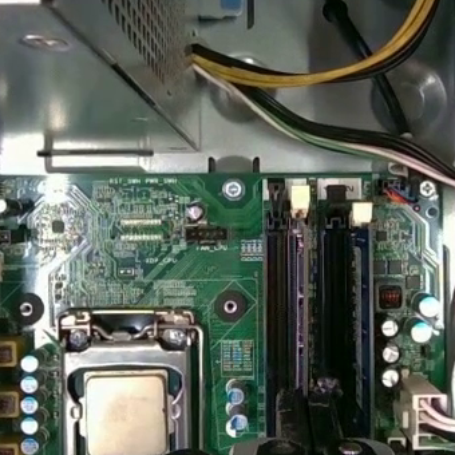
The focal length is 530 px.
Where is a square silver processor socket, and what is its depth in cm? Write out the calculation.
Location: (127, 418)
Opposite edges: (83, 416), (167, 414)
Size in pixels = √((167 − 83)² + (416 − 414)²) = 84 px
Real size ≈ 3.0 cm
Depth = focal length × real size ÷ size in pixels = 530 × 3.0 ÷ 84 = 18.9 cm
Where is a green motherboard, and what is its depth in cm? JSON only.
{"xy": [23, 307], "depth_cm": 19.4}
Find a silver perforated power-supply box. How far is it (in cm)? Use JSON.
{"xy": [20, 8], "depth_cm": 5.8}
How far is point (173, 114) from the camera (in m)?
0.14
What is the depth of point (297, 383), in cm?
19.1
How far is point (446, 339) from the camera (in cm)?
20.9
